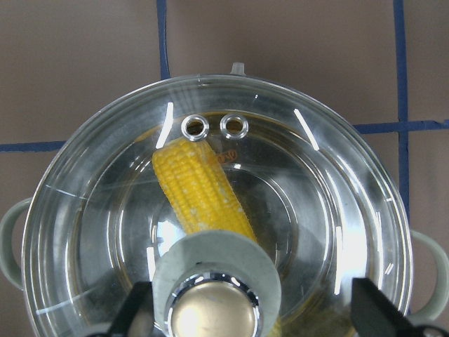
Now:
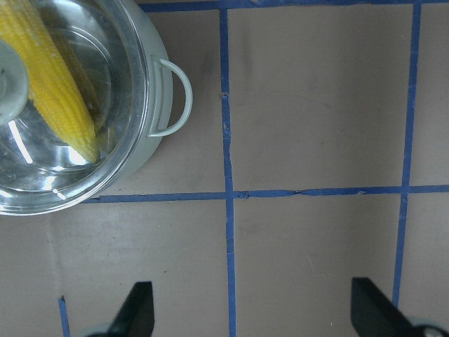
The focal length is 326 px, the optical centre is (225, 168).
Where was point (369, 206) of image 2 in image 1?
out of view
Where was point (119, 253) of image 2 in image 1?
out of view
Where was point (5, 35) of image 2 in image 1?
[190, 194]
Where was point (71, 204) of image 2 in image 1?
out of view
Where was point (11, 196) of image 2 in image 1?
out of view
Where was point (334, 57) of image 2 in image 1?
out of view
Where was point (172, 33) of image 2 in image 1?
hidden
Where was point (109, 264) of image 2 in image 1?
out of view
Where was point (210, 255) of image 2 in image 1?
out of view
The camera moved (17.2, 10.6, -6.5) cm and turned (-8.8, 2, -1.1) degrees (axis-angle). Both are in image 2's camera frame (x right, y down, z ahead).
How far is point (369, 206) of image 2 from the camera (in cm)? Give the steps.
Match in image 1: out of view, so can't triangulate
Estimated depth ~ 44.0 cm
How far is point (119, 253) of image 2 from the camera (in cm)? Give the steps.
Match in image 1: out of view, so can't triangulate
Estimated depth ~ 45.4 cm
